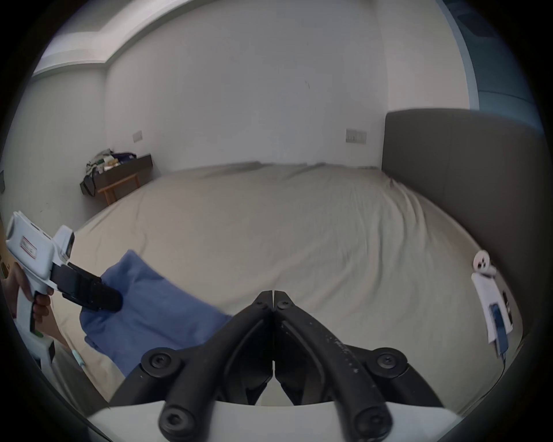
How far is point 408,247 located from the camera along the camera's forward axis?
350 millimetres

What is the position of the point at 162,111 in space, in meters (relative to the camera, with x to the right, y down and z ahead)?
(-1.117, -1.078, 1.100)

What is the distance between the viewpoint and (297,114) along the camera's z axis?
1.083 m

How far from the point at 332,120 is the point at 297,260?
47.14 inches

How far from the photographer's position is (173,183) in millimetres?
989

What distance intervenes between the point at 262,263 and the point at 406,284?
1.055ft

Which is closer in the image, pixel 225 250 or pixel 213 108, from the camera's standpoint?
pixel 225 250

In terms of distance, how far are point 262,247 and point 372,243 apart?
0.288m

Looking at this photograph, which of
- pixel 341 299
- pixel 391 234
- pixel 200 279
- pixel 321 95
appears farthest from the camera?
pixel 321 95

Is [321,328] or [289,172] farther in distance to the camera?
[289,172]

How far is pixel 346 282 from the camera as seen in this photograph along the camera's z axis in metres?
0.291

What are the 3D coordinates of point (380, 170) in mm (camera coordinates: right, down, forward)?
(878, -433, 1165)

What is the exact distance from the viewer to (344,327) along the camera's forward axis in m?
0.212

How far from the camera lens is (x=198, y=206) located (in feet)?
2.024

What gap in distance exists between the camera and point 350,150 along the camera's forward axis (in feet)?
3.838

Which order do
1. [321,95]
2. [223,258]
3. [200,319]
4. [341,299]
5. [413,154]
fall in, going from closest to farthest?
1. [200,319]
2. [341,299]
3. [223,258]
4. [413,154]
5. [321,95]

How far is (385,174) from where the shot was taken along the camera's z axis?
3.439ft

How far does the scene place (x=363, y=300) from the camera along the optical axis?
0.249 meters

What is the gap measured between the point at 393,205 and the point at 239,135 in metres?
1.210

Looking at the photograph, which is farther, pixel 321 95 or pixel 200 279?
pixel 321 95

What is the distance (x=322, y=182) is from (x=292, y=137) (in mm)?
598

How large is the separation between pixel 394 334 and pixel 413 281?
14.3cm

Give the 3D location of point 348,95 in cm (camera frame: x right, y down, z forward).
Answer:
(55.4, -97.9, 94.1)
